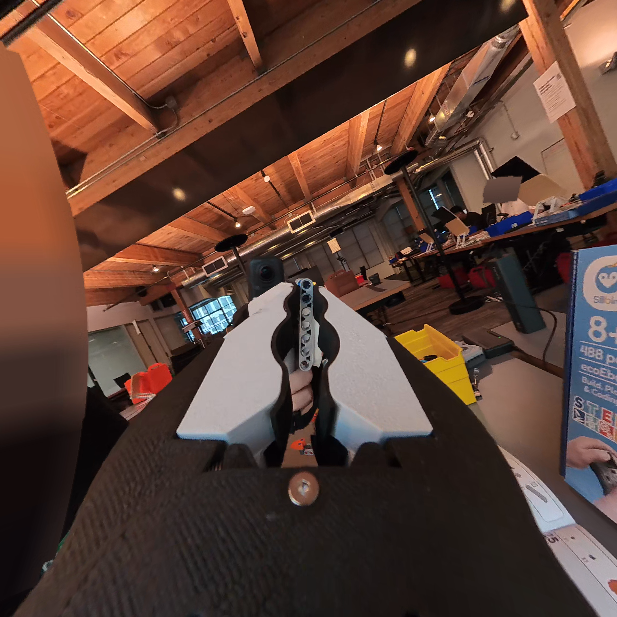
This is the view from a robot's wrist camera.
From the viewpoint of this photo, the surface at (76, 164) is 3.0 meters away.
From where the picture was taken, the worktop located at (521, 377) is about 0.5 meters away.
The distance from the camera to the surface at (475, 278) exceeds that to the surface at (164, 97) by 0.8 meters.
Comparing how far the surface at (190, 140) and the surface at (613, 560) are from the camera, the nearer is the surface at (613, 560).
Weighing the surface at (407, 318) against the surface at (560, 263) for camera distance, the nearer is the surface at (560, 263).
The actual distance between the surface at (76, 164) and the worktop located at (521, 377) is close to 4.3 meters.
